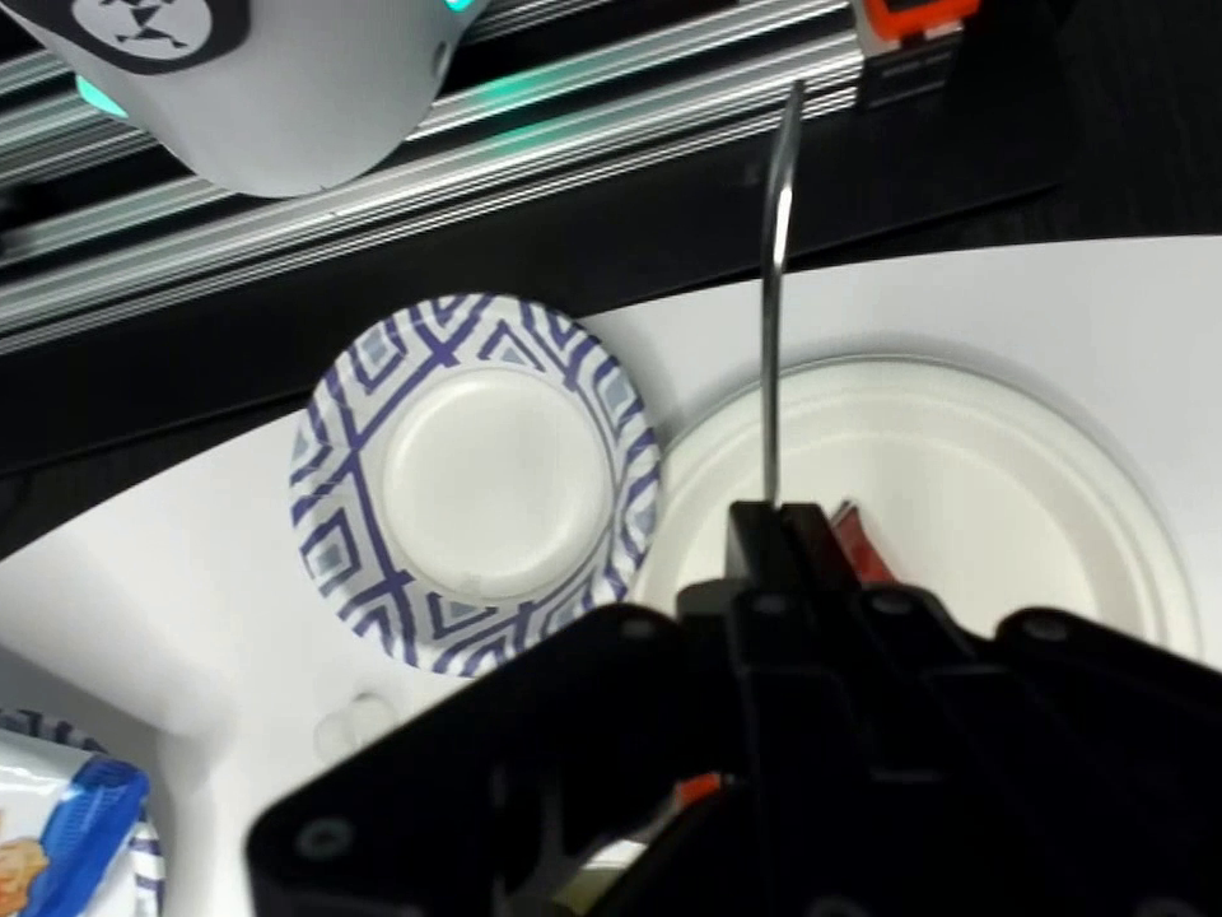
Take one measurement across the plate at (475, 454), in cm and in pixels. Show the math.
Physical size: about 14.9 cm
Edges: (305, 566), (633, 387)
Size in the image = sqrt((633 - 305)^2 + (566 - 387)^2) = 374 px
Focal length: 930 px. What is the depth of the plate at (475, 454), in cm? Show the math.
Distance from the camera = focal length * physical size / size in the image = 930 * 14.9 / 374 = 37.1 cm
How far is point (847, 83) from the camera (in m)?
0.368
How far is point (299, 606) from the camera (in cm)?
41.5
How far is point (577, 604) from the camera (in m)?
0.359
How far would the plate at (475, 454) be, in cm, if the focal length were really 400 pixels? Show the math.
Distance from the camera = focal length * physical size / size in the image = 400 * 14.9 / 374 = 15.9 cm
